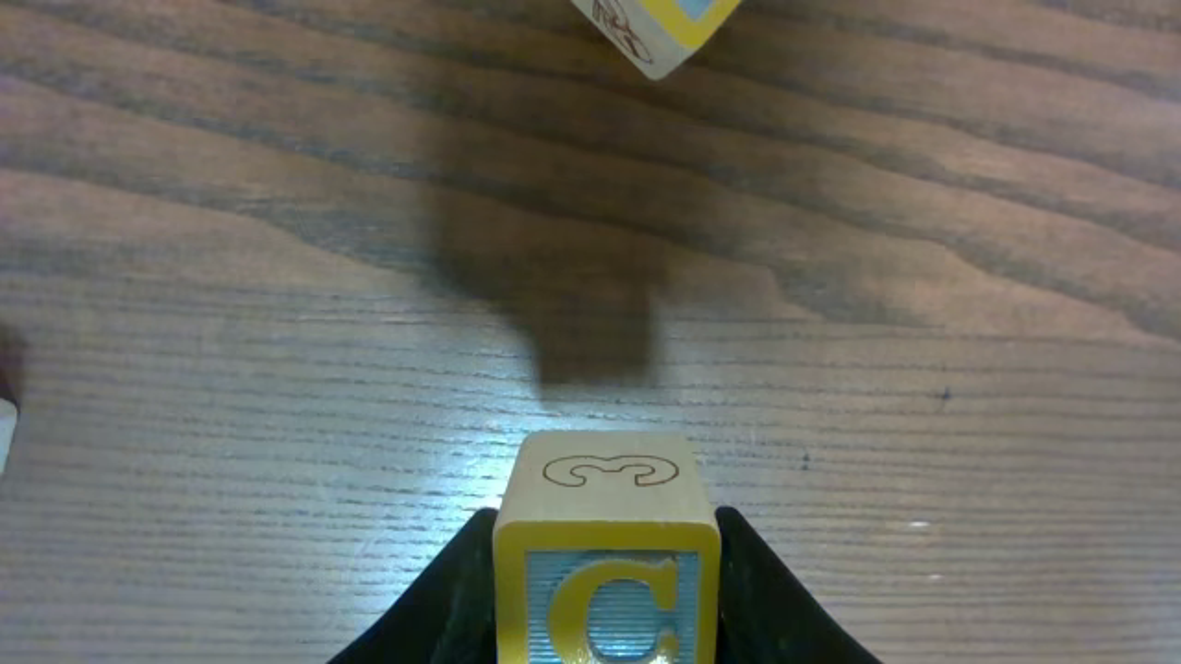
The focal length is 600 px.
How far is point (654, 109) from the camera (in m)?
0.125
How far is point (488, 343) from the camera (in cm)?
13.3
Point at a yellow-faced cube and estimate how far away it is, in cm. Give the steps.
Location: (604, 535)
Endpoints: (493, 547), (718, 547)
Size in pixels = 718 - 493 = 225 px
Real size ≈ 2.9 cm
Depth = focal length · real size / size in pixels = 600 · 2.9 / 225 = 7.7 cm
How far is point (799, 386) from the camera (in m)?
0.143
